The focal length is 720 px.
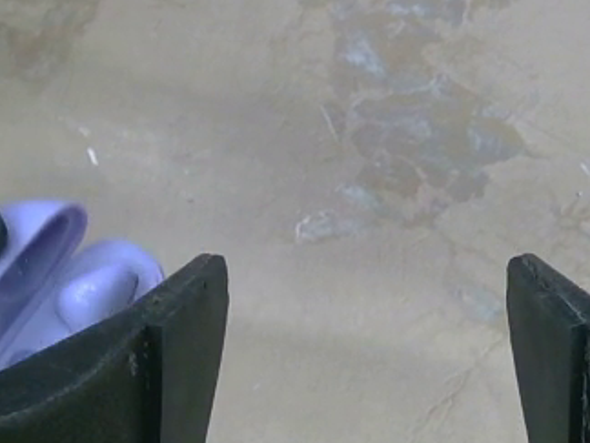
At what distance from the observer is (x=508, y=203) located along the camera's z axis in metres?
0.33

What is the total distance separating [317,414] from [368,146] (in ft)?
0.41

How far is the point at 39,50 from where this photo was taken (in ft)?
1.21

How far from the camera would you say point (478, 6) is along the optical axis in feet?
1.15

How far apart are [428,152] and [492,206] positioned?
40 millimetres

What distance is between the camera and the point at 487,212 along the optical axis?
1.066 feet

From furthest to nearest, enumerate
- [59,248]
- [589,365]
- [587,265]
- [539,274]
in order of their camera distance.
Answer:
1. [587,265]
2. [59,248]
3. [539,274]
4. [589,365]

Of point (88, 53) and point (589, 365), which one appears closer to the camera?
point (589, 365)

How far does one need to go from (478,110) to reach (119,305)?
0.23m

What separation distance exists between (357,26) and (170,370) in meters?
0.28

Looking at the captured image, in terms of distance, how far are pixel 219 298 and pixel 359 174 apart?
0.20 metres

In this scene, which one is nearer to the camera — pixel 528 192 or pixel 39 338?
pixel 39 338

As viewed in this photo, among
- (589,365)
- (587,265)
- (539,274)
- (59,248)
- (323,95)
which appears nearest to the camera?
(589,365)

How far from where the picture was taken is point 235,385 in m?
0.32

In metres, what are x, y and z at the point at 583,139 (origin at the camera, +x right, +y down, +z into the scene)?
(0.138, -0.039, 0.329)

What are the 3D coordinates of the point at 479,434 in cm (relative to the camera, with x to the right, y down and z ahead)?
(7.9, 9.1, 30.1)

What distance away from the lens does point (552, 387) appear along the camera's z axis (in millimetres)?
110

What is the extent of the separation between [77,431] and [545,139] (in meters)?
0.30

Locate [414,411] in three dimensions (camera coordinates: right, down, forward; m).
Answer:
(0.052, 0.081, 0.307)

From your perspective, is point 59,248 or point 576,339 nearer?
point 576,339

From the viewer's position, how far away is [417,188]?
0.33 m

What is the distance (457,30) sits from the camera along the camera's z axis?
0.35 meters

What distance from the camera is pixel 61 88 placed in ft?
1.19
